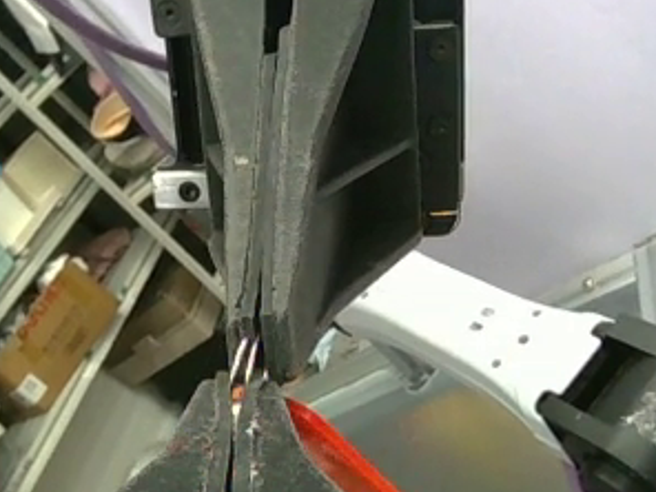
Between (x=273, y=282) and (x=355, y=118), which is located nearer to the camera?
(x=273, y=282)

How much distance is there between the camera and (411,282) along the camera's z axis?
1.673ft

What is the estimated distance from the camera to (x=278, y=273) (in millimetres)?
146

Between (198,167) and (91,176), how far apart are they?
2.43m

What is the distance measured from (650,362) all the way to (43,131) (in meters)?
2.41

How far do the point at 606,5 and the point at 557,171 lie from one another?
0.445ft

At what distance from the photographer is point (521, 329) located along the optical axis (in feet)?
1.47

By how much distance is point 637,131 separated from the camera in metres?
0.65

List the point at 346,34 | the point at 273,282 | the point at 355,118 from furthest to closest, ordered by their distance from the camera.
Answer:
the point at 355,118
the point at 346,34
the point at 273,282

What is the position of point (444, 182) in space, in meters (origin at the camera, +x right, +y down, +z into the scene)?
(0.028, -0.015, 0.211)

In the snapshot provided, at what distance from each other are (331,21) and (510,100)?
511 millimetres

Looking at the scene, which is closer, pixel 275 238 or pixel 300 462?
pixel 300 462

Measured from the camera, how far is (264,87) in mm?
164

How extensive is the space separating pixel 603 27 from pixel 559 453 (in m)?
0.31

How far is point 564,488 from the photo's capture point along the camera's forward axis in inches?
22.65

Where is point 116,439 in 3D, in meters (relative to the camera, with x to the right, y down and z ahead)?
(-0.656, 0.601, 2.640)

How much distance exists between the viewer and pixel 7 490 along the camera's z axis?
194.4 cm

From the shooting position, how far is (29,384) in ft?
7.04

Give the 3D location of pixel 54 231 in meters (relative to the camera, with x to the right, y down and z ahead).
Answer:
(-0.777, -0.041, 2.433)

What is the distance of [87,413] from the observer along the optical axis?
8.527 feet

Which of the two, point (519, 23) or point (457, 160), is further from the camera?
point (519, 23)

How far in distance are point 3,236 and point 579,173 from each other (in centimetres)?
192.5

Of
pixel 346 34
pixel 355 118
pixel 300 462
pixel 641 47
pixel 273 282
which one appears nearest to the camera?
pixel 300 462
